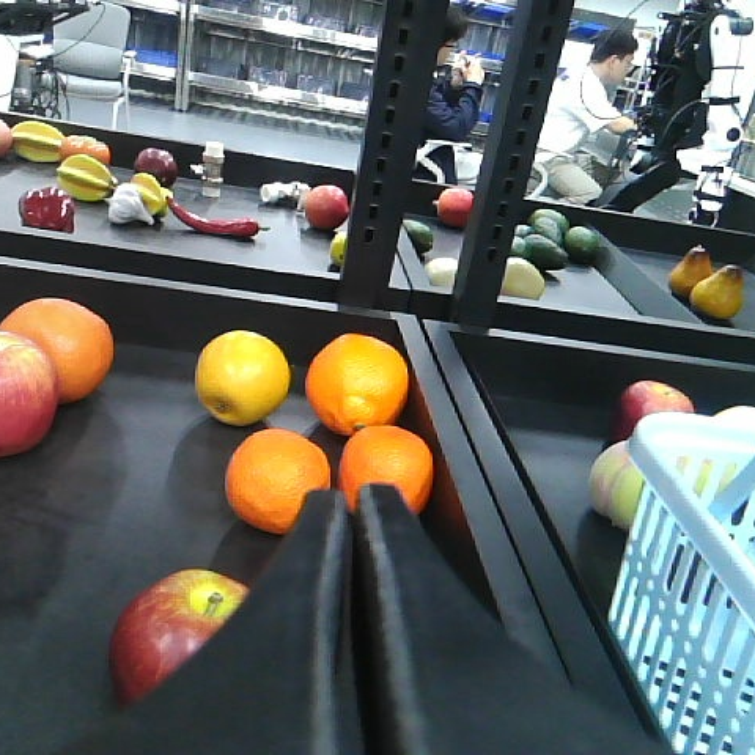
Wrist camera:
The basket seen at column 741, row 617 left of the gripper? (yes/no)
No
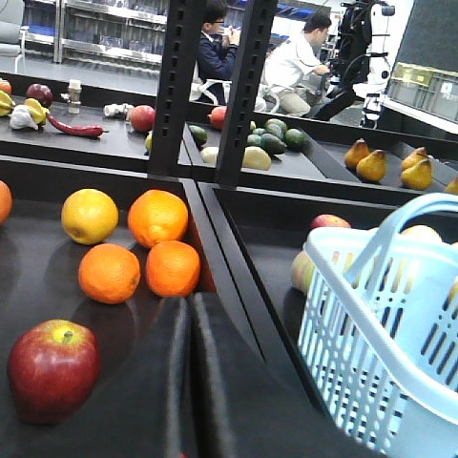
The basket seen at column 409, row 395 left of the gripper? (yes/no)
No
